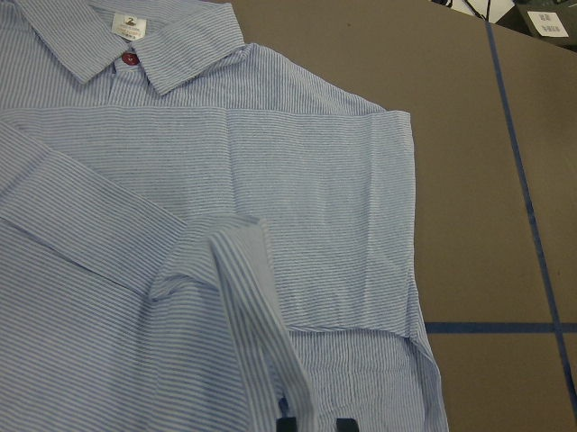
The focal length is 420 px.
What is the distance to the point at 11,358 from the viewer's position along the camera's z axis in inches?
9.47

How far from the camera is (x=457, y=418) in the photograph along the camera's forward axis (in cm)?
34.4

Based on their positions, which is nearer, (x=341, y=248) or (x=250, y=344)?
(x=250, y=344)

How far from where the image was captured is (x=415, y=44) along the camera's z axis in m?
0.486

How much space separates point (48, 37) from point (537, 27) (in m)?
0.702

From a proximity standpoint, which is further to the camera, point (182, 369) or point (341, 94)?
point (341, 94)

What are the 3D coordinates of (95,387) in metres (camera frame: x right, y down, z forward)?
(-0.116, 0.102, 0.251)

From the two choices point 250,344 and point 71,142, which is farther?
point 71,142

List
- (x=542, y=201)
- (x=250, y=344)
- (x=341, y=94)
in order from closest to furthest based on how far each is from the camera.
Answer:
(x=250, y=344), (x=341, y=94), (x=542, y=201)

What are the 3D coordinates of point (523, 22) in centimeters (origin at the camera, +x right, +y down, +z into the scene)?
(37.7, -31.7, 67.1)

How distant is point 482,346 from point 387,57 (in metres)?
0.312

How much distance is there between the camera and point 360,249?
36.2cm

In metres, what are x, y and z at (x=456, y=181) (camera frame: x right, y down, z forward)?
(0.174, -0.039, 0.435)

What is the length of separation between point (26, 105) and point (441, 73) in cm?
41.8

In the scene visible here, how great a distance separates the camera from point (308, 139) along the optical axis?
1.259ft

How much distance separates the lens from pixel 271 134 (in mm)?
368

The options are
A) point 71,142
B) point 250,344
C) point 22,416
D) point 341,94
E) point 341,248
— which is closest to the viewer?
point 250,344

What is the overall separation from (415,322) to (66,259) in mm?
265

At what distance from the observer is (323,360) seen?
0.995 ft

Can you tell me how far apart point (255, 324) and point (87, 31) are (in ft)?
0.931

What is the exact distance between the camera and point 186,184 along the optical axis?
0.321 meters

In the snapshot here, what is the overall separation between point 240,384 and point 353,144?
24.1 centimetres

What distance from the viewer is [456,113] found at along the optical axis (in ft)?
1.548
